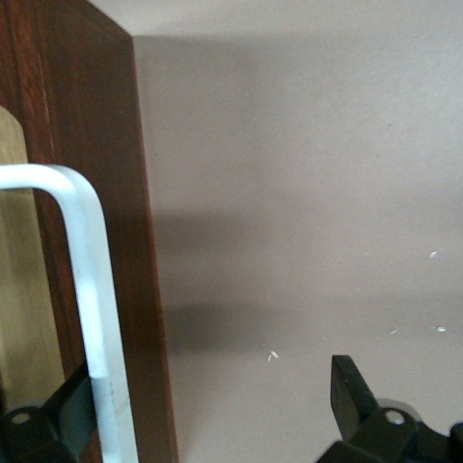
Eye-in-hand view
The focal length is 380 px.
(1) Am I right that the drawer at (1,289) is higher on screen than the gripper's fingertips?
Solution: Yes.
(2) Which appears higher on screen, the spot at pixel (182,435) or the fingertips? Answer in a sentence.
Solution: In the shot, the fingertips appear higher than the spot at pixel (182,435).
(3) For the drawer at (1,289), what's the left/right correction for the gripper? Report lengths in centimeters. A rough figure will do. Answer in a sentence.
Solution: For the fingers to line up with the drawer at (1,289), the hand should shift 7 centimeters to the left.
